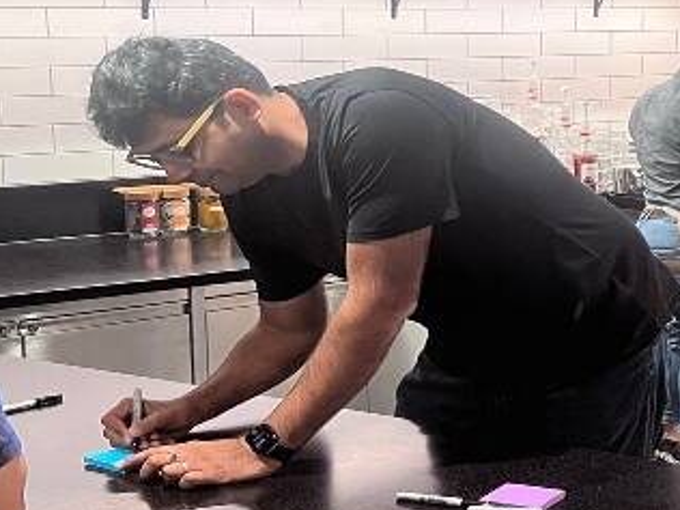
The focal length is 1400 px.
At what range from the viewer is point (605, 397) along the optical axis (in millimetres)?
2490

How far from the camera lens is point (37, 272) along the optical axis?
4.31 metres

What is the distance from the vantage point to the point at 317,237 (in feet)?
7.82

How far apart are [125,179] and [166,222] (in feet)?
0.70

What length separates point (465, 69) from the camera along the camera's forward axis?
5.69 metres

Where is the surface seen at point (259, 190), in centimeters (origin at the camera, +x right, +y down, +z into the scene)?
(-13, -11, 238)

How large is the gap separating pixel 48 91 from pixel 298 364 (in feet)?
8.90

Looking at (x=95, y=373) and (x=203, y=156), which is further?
(x=95, y=373)

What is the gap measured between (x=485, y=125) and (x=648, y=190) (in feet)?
8.42

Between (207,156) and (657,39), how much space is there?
436 cm

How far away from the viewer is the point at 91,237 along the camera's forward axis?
4954mm

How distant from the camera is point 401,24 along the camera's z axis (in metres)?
5.51

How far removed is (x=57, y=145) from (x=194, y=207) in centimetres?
54

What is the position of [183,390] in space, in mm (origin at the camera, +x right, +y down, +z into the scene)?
(-274, 239, 2511)

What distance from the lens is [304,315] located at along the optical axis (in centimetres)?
243

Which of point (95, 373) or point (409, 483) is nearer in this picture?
point (409, 483)

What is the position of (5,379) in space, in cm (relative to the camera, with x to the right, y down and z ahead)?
(-62, 23, 267)

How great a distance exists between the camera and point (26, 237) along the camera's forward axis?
15.9ft

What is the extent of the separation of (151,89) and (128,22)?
286 cm

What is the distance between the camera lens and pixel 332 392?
6.88 ft
